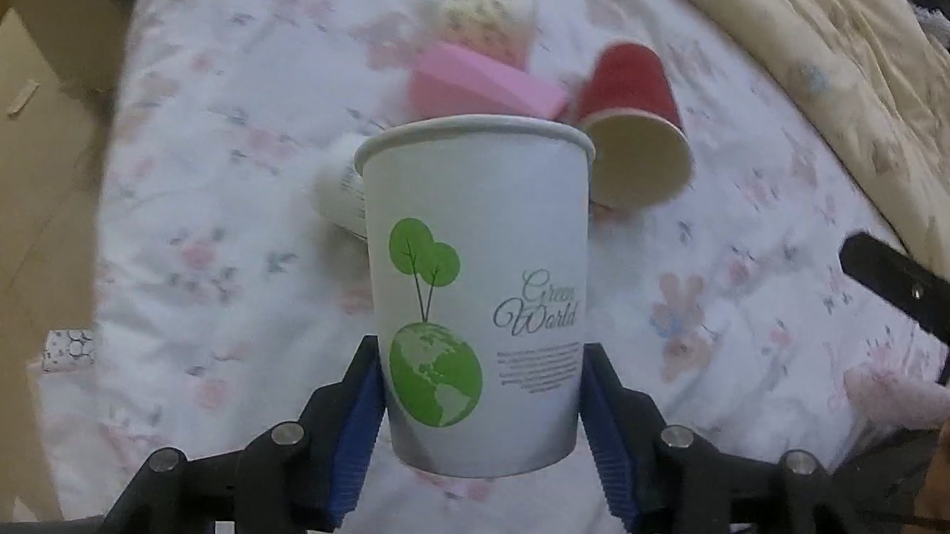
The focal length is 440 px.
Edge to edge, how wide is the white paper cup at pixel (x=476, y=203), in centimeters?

approx. 5.0cm

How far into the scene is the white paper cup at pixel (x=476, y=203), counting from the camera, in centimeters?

approx. 8.9cm

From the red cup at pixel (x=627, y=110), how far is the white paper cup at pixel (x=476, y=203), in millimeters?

approx. 188mm

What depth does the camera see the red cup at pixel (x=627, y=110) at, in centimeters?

approx. 24.1cm

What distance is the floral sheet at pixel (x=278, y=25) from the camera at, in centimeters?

approx. 30.0cm

